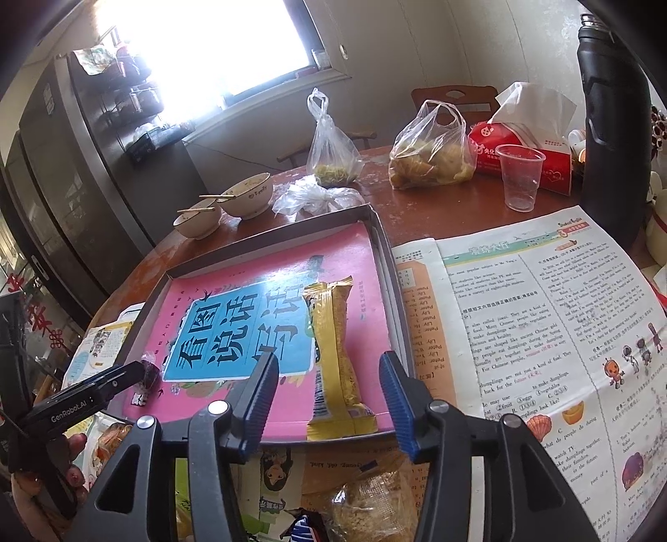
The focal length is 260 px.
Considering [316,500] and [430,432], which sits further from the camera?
[316,500]

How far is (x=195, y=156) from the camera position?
110.6 centimetres

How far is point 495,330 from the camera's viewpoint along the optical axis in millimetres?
158

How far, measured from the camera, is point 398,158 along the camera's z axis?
0.332m

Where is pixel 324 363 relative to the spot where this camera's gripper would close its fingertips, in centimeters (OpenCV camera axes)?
(-0.5, 0.4, 1.2)

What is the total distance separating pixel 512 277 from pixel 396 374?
164 millimetres

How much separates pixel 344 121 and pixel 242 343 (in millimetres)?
1212

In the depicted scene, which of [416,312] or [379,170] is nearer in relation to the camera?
[416,312]

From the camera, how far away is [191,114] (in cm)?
95.8

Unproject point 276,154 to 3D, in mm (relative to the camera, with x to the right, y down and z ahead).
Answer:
(-278, -703, 1157)

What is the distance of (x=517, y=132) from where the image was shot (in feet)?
0.801

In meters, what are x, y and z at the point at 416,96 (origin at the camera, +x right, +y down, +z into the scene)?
(0.353, -0.807, 0.786)

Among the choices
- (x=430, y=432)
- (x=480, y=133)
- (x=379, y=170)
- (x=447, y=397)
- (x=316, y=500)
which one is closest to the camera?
(x=430, y=432)

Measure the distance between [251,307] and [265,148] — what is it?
1.187 metres

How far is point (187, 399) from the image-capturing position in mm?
184

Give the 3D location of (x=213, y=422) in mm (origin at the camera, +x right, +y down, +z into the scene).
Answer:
(-36, 40, 65)

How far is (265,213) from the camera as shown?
0.456 metres

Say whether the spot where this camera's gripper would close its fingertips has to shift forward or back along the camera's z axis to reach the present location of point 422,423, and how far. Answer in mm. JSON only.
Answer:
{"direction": "back", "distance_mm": 59}

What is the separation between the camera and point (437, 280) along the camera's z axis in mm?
208

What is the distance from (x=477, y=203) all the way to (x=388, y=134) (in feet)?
3.413

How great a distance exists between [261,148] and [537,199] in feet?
4.092

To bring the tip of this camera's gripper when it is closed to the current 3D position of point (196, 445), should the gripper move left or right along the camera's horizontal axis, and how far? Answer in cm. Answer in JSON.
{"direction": "left", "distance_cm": 3.9}

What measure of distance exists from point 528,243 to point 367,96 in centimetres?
115.5

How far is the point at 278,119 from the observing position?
1.032 m

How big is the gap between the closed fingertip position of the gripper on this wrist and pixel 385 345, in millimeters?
53

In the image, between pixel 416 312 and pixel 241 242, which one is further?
pixel 241 242

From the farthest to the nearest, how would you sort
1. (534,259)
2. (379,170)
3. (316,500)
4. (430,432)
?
(379,170) → (534,259) → (316,500) → (430,432)
